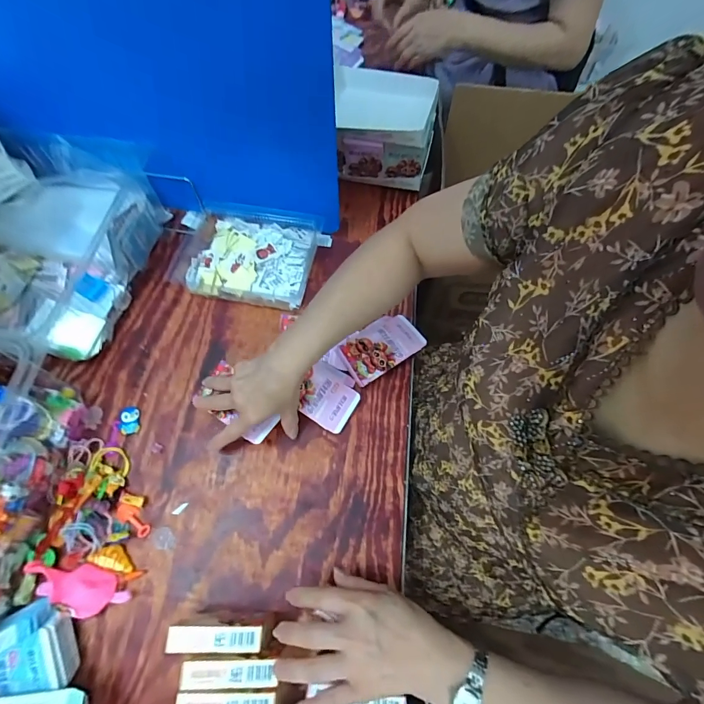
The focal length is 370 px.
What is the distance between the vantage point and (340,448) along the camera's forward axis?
495 millimetres

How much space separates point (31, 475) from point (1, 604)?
0.14 metres

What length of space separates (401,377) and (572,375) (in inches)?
13.01

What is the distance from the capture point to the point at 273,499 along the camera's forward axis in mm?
471

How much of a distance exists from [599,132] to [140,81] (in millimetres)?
563

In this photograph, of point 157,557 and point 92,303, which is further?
point 92,303

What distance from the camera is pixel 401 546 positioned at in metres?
0.45

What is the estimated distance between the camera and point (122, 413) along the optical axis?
0.51 m

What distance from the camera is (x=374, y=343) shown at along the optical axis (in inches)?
20.70

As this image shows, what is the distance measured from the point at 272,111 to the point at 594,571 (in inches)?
23.91

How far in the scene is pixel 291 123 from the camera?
537 millimetres

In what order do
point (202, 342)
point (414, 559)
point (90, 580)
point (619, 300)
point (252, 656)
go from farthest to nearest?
point (202, 342) → point (414, 559) → point (90, 580) → point (252, 656) → point (619, 300)

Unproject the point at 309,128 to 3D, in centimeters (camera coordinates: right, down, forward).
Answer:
(-6.5, -33.6, 55.0)

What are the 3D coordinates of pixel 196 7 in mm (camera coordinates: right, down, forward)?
(-150, -334, 354)

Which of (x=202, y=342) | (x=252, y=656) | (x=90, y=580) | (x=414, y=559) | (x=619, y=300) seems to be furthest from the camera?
(x=202, y=342)

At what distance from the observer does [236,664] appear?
0.35 m

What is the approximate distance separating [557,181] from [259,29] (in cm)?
34.0

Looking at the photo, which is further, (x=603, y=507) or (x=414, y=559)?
(x=414, y=559)

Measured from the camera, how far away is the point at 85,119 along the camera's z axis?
576 mm

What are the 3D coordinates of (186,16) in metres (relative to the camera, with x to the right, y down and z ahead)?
(-0.168, -0.340, 0.371)

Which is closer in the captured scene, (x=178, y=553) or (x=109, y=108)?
(x=178, y=553)

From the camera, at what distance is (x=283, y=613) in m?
0.42
